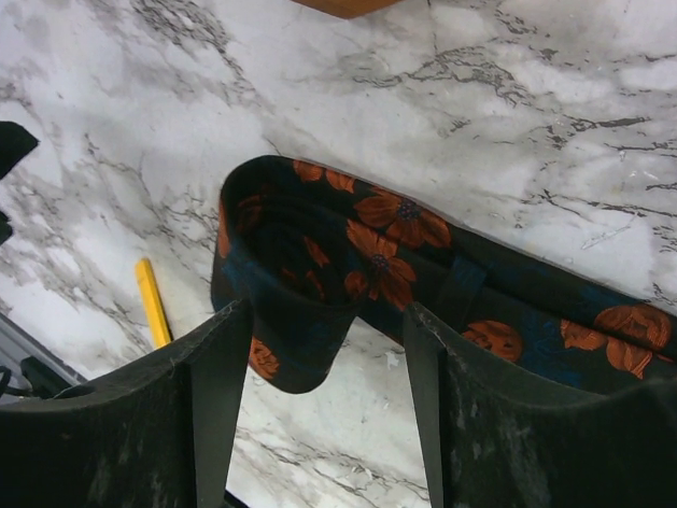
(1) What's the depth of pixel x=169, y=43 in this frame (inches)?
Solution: about 8.6 inches
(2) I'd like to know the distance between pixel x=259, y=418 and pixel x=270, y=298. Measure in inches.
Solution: about 5.8 inches
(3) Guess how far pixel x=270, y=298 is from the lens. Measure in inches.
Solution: about 5.9 inches
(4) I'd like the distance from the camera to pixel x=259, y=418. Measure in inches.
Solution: about 10.4 inches
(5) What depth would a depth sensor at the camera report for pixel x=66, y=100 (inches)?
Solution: about 10.8 inches
